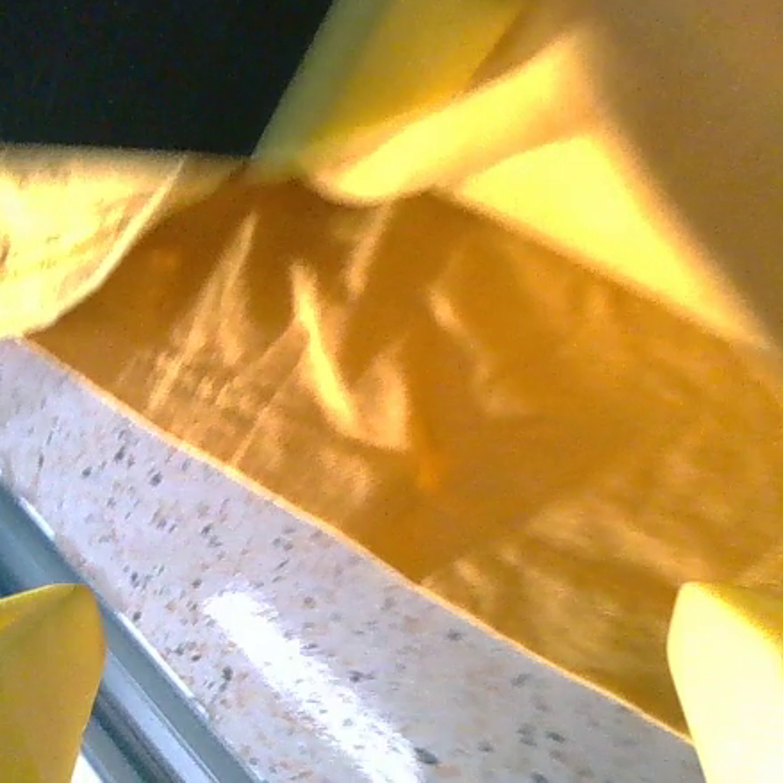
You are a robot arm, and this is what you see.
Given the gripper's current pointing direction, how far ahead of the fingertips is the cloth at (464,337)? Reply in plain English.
The approach depth from the fingertips to the cloth at (464,337) is about 3.7 inches.
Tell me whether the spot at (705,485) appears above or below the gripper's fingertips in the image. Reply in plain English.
In the image, the spot at (705,485) is above the gripper's fingertips.
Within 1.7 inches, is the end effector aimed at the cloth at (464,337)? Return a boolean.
true
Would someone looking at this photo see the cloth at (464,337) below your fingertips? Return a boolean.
False.
